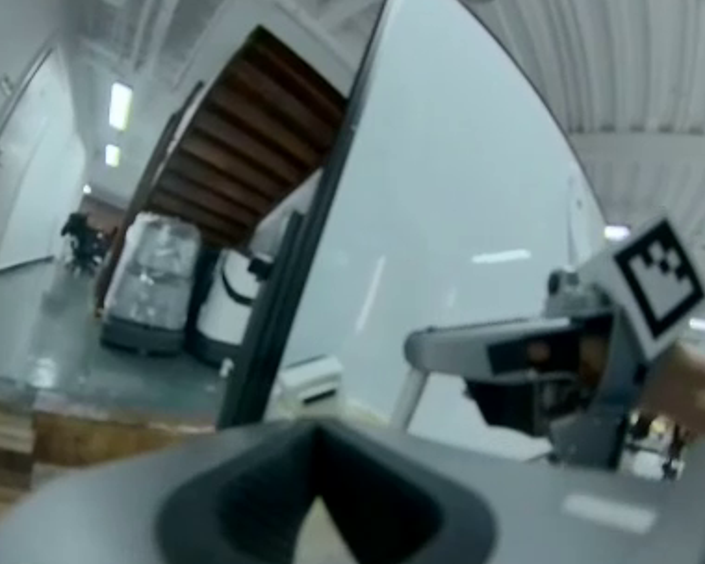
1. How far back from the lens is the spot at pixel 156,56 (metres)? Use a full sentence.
Measured from the camera, the spot at pixel 156,56 is 1.68 meters away.
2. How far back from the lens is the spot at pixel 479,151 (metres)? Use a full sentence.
Measured from the camera, the spot at pixel 479,151 is 0.42 meters away.
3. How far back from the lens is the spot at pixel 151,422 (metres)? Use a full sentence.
Measured from the camera, the spot at pixel 151,422 is 1.07 meters away.
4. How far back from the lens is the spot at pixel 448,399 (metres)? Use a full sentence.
Measured from the camera, the spot at pixel 448,399 is 0.40 meters away.
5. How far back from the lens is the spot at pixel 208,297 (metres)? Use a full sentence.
Measured from the camera, the spot at pixel 208,297 is 2.17 meters away.
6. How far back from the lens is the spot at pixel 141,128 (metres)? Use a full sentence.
Measured from the camera, the spot at pixel 141,128 is 2.82 meters away.
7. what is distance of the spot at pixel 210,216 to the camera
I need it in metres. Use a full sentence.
In this image, the depth of the spot at pixel 210,216 is roughly 2.83 meters.
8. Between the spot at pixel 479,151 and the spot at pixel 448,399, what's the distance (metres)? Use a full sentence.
The distance separating the spot at pixel 479,151 and the spot at pixel 448,399 is roughly 0.39 meters.
